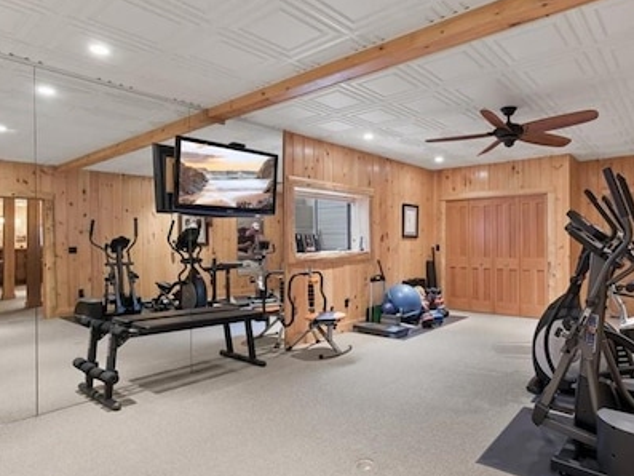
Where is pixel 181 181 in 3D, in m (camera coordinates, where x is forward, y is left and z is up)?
(4.48, 1.30, 0.57)

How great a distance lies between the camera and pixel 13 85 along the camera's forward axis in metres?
3.98

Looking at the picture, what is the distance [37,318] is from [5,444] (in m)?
1.30

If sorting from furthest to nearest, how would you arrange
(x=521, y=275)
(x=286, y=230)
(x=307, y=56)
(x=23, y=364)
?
(x=521, y=275) > (x=286, y=230) > (x=23, y=364) > (x=307, y=56)

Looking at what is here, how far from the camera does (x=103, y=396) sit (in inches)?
158

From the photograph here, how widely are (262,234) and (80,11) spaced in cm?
301

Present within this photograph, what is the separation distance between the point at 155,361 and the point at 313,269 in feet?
7.19

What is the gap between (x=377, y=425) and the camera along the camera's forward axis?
10.3 feet

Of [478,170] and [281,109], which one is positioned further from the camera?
[478,170]

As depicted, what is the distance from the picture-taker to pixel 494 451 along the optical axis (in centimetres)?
267

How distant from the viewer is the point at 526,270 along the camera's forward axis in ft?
23.3

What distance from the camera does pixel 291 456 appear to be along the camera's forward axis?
2788mm

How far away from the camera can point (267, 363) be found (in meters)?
4.95

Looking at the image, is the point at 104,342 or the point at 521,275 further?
the point at 521,275

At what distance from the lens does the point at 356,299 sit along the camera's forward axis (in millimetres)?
6761

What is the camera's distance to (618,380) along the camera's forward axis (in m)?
2.38

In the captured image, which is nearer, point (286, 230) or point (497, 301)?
point (286, 230)

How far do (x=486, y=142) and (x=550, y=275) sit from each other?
2634 mm

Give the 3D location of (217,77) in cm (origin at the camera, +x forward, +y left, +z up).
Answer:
(394, 85, 143)

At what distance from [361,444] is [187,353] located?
2.79 m

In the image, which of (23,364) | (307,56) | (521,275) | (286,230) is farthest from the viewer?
(521,275)

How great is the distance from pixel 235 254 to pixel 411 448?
124 inches

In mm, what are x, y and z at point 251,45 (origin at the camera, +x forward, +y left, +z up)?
(3269, 465, 1445)
